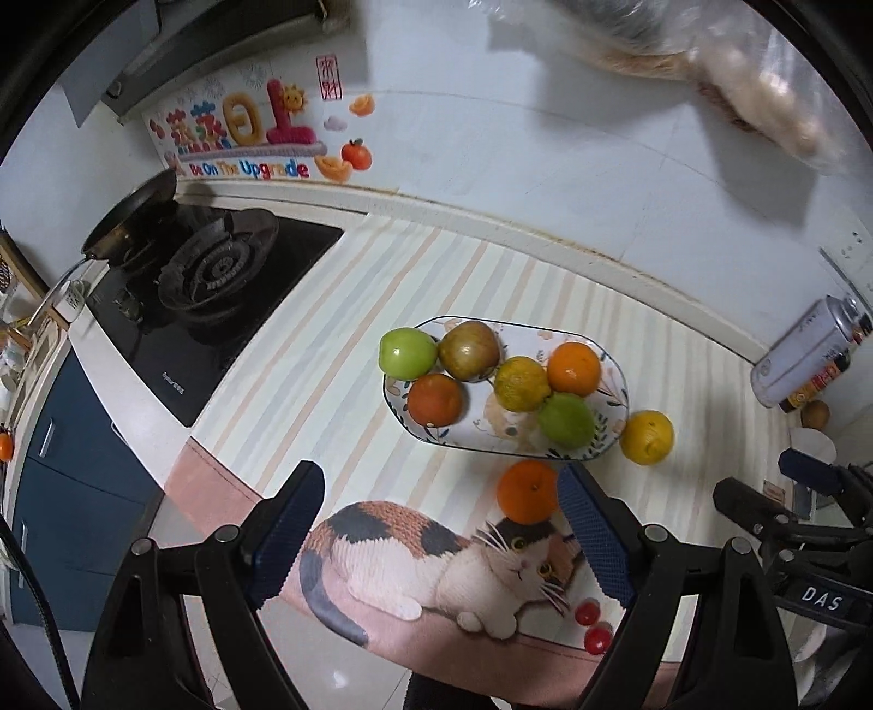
> From the camera's view, to catch the reddish-orange fruit at 435,400 before it topples sideways into the lime-green round fruit at 566,421, put the support on its left or right side?
A. left
B. right
B. right
> Seen through the front of a slide of this image, which side holds the yellow citrus at 647,437, left or right?
A. right
B. left
A. right
> To slide the yellow citrus at 647,437 away from the centre of the photo, which side of it should I push, right or left?
A. left
B. right
A. left
